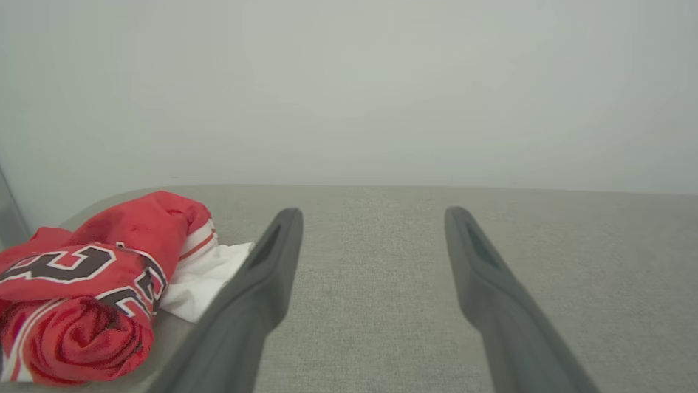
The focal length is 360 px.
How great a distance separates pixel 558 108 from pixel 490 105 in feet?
0.401

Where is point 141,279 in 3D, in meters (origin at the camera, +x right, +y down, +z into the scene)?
(-0.143, 0.057, 0.262)

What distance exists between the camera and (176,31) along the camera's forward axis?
57.9 cm

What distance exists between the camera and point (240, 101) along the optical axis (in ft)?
2.045

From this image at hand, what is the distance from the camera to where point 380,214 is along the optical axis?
0.418m

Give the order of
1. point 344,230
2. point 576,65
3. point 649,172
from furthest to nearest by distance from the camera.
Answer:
point 649,172, point 576,65, point 344,230

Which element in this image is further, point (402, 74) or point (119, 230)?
point (402, 74)

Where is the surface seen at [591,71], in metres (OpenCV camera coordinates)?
(0.405, -0.211, 0.564)

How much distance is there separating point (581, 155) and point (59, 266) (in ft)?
2.411

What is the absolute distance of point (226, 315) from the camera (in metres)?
0.074

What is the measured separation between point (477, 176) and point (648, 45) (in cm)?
35.4

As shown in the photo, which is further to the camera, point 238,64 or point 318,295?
point 238,64

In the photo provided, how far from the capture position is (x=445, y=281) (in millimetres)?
309

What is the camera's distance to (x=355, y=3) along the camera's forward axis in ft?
1.788

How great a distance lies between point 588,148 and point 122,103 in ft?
2.692

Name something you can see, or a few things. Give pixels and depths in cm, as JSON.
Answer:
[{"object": "garment", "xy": [71, 286], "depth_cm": 22.7}]

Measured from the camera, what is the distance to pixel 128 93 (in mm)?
628

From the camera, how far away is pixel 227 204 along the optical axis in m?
0.460
